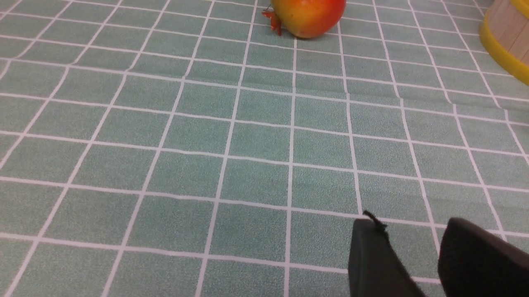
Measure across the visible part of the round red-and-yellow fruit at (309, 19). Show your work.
Actual size ≈ 7.1 cm
Endpoints: (271, 19), (339, 19)
Size in the image = 339 − 271 = 68 px
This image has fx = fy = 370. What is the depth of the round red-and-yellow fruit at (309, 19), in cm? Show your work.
Distance = focal length × actual size / size in the image = 370 × 7.1 / 68 = 38.6 cm
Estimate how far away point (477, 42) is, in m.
0.440
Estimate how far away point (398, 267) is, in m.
0.089
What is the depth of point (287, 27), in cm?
38.6
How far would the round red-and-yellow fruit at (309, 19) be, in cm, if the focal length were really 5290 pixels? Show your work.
Distance = focal length × actual size / size in the image = 5290 × 7.1 / 68 = 552.3 cm
